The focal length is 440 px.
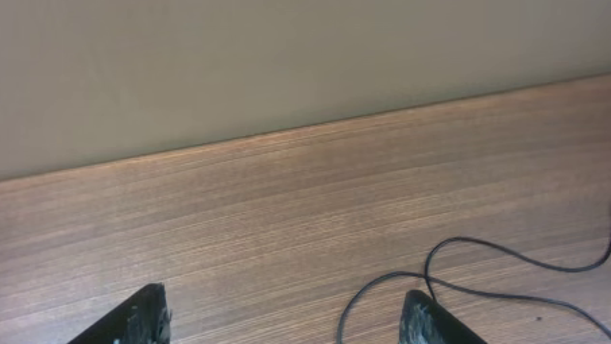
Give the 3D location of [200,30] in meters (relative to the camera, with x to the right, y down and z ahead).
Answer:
(-0.113, -0.152, 0.459)

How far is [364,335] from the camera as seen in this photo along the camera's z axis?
45.1 centimetres

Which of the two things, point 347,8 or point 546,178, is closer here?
point 347,8

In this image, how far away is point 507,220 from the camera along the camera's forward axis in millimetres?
523

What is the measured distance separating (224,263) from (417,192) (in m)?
0.248

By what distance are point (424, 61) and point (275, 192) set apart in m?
0.258

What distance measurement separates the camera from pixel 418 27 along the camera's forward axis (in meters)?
0.524

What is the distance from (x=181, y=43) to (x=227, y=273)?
257 mm

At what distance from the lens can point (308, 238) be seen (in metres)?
0.512

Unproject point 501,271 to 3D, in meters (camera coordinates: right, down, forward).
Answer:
(0.213, 0.109, 0.488)

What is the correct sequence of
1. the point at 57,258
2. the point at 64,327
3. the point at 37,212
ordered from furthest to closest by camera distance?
the point at 37,212, the point at 57,258, the point at 64,327

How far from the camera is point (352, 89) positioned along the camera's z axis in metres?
0.588

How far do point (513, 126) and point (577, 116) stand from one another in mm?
95

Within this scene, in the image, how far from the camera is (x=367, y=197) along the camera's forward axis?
0.542 m

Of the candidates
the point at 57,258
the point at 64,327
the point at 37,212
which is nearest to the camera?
the point at 64,327

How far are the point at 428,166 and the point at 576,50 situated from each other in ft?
0.936

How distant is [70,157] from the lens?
568 millimetres

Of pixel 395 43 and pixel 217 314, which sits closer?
pixel 217 314

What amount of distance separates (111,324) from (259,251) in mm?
437

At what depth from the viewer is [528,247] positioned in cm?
50.4

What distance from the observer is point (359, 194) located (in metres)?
0.545

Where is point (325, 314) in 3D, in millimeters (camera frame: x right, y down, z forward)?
(21, 149, 463)

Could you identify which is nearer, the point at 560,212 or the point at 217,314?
the point at 217,314
